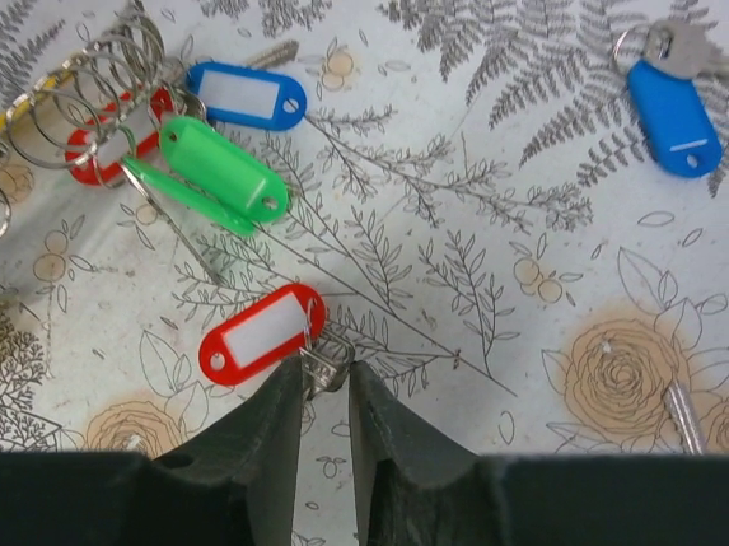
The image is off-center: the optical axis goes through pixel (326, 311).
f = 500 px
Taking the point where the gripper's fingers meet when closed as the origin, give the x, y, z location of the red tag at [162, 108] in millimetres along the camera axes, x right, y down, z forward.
(-60, -94, 34)
